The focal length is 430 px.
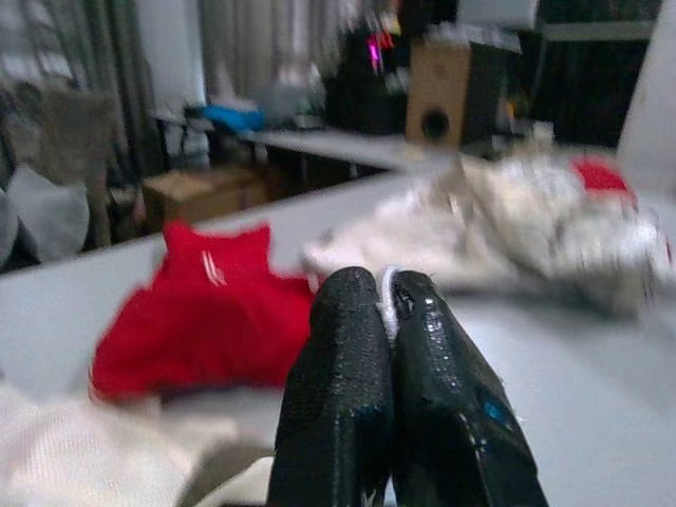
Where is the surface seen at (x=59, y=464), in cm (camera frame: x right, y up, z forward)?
(-15.7, -11.7, 24.3)

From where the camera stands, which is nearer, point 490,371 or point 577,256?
point 490,371

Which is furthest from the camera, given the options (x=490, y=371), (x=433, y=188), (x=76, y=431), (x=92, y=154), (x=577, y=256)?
(x=92, y=154)

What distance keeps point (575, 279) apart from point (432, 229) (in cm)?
20.6

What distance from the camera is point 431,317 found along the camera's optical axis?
73mm

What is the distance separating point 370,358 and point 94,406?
0.325m

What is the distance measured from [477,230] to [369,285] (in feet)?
1.770

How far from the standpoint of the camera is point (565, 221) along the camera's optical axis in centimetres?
52.7

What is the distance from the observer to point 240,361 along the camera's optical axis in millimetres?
334

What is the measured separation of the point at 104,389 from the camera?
1.033ft

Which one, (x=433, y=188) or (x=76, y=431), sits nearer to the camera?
(x=76, y=431)

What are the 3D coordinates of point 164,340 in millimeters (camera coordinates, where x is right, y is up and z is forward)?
(-132, -64, 326)

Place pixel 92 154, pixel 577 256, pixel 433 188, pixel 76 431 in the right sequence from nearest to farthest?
pixel 76 431 → pixel 577 256 → pixel 433 188 → pixel 92 154

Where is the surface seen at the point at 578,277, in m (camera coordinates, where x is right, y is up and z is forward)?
(0.270, -0.024, 0.482)

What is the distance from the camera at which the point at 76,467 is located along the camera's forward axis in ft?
0.806

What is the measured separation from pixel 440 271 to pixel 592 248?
0.175 meters

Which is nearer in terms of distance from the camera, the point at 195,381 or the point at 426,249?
the point at 195,381

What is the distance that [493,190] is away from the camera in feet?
2.054

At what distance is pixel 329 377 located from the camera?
0.200ft

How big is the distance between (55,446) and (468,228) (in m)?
0.520

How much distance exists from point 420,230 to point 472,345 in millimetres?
573

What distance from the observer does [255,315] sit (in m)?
0.341

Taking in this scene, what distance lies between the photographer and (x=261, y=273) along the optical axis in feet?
1.552
